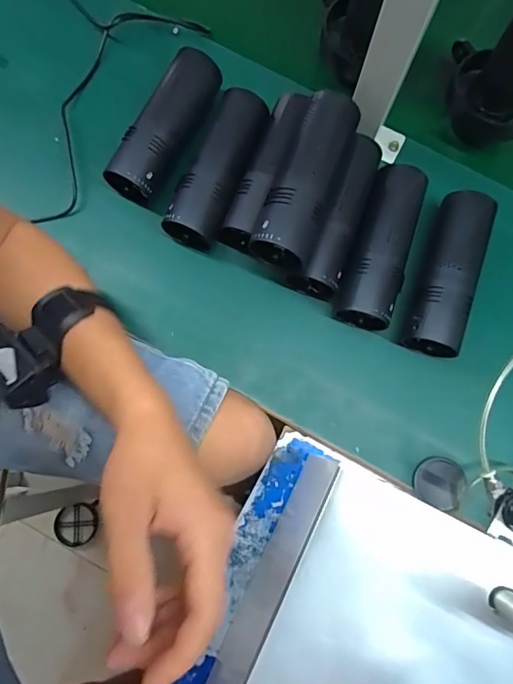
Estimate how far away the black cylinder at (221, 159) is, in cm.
48.7
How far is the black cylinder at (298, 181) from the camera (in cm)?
43.1
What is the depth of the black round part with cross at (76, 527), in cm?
111.8
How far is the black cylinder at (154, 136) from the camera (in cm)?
49.0
